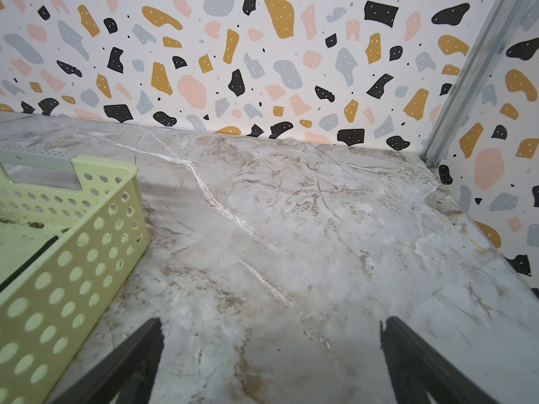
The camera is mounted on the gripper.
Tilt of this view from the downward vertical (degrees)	51°
